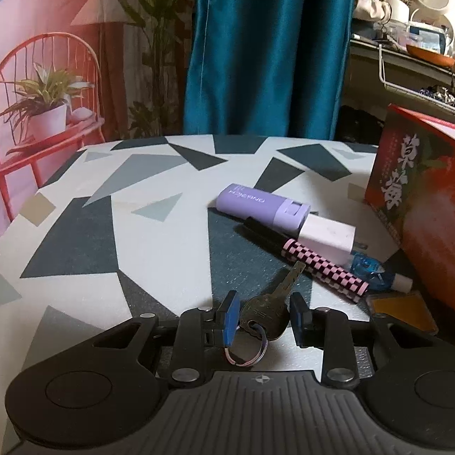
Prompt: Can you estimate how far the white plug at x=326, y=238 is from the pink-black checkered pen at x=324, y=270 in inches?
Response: approximately 1.2 inches

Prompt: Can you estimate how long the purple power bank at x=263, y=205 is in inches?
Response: approximately 3.6 inches

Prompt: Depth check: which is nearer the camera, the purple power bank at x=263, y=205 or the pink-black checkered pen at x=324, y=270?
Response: the pink-black checkered pen

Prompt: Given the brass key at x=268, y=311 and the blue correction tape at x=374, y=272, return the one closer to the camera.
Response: the brass key

